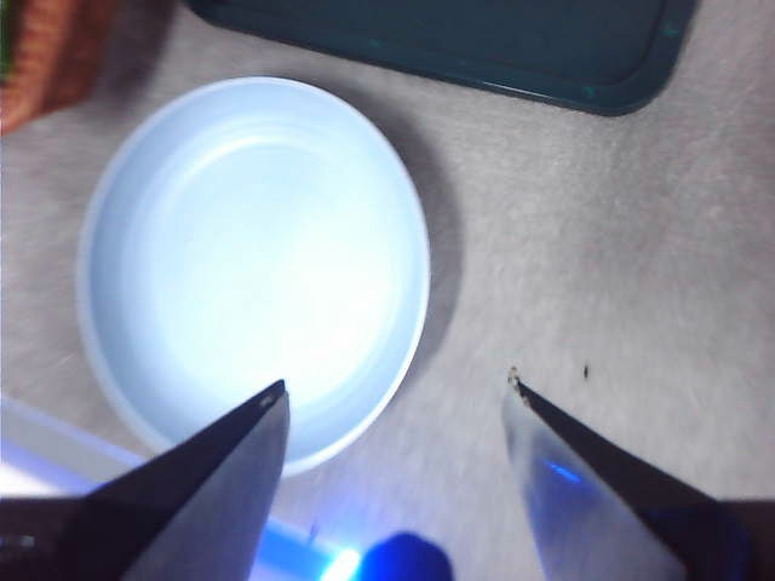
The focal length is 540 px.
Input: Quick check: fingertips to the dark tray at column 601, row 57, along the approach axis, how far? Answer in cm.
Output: Roughly 16.6 cm
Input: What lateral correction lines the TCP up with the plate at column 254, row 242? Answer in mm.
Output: Left: 79 mm
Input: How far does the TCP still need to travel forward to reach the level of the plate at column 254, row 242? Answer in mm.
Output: Roughly 187 mm
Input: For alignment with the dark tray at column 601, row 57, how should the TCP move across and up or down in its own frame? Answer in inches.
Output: Right: 3.6 in, then up: 3.2 in
